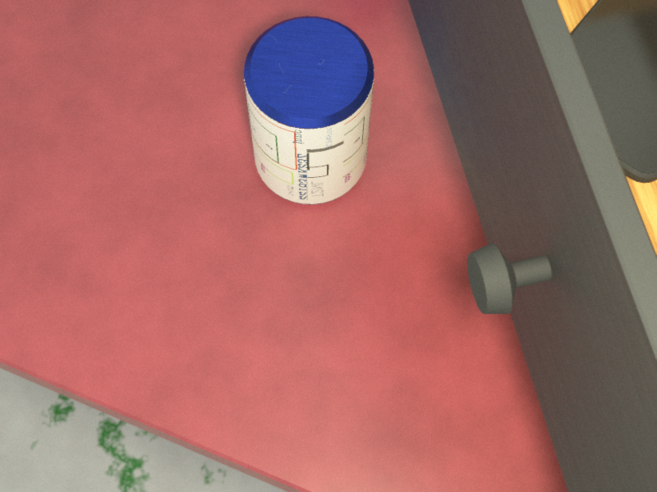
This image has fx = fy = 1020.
### What's the z-distance of the can seen at (310, 107) from the camera? [meters] Leave out the unit.
0.562

### depth from camera for pixel (491, 148)
[meters] Leave out the unit.
0.430

### Tell me the distance from the camera to pixel (599, 79). [meters] Leave out the unit.
0.495

### What distance separates pixel (351, 184) from the camera? [meters] Leave out the unit.
0.654

